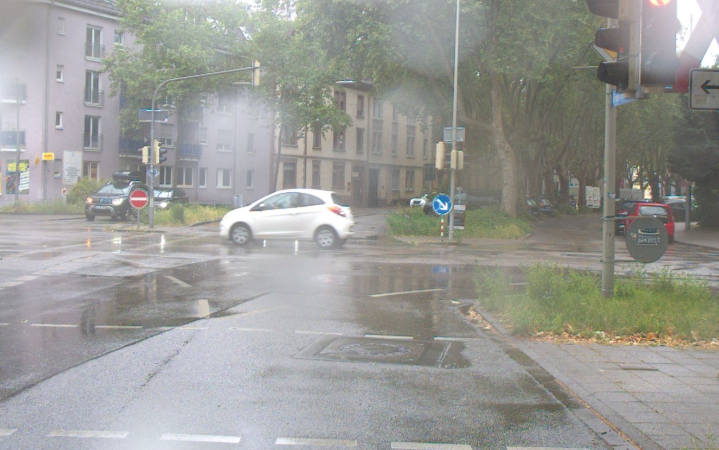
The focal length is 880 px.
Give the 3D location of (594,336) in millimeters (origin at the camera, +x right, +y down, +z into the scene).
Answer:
(2451, 1108, 9264)

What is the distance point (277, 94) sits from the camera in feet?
212

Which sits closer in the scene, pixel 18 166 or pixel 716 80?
pixel 716 80

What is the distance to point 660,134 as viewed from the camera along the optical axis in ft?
23.7

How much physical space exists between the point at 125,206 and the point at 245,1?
102 feet

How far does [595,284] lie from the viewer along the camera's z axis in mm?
11748

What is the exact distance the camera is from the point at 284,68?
62.8 metres

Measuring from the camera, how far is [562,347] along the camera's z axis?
8688 mm

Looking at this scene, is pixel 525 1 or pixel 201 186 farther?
pixel 201 186

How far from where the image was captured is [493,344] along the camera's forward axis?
8.80 meters

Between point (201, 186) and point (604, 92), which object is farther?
point (201, 186)

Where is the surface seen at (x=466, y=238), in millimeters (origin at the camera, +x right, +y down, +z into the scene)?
(3389, 392, 27821)

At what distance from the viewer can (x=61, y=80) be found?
175 feet

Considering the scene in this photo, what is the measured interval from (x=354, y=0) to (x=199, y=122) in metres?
28.6

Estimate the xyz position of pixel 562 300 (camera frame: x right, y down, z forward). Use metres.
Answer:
(2.43, 0.86, 10.60)

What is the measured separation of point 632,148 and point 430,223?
2575 cm

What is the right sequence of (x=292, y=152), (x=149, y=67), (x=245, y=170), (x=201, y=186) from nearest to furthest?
1. (x=149, y=67)
2. (x=201, y=186)
3. (x=245, y=170)
4. (x=292, y=152)

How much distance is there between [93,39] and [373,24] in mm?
28299

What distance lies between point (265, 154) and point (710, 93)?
2596 inches

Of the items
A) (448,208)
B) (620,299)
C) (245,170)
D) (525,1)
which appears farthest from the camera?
(245,170)

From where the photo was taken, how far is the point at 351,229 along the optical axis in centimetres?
2262

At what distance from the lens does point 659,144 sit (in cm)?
718

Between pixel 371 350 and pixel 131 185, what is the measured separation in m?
22.9
